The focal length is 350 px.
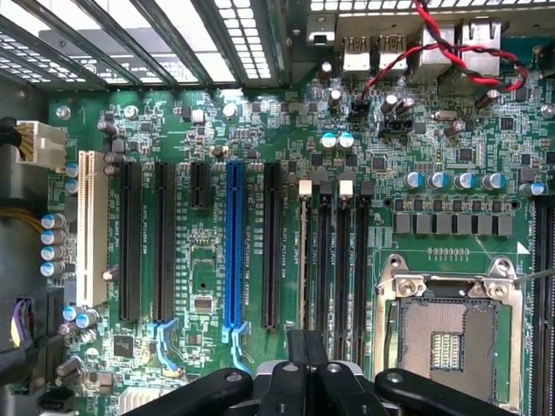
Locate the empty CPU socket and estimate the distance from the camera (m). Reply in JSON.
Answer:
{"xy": [449, 335], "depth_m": 0.185}

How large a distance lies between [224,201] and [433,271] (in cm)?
12.2

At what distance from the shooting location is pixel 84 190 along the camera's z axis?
0.614ft

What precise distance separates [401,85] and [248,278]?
136 millimetres

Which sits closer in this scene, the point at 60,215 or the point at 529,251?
the point at 529,251

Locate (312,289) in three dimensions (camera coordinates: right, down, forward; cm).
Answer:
(2.0, 4.5, 19.0)

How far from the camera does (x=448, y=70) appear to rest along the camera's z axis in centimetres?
16.8

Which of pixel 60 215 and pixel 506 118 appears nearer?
pixel 506 118

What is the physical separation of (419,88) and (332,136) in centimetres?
5.6

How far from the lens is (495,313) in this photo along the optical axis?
0.593ft

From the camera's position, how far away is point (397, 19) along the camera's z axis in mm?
157

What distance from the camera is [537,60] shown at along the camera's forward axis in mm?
180

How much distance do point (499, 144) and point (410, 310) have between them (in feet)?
0.33

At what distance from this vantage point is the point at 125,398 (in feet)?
0.63

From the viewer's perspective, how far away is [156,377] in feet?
0.65

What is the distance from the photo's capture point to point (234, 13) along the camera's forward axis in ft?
0.40

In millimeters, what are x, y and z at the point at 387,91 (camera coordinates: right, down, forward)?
(60, -64, 189)
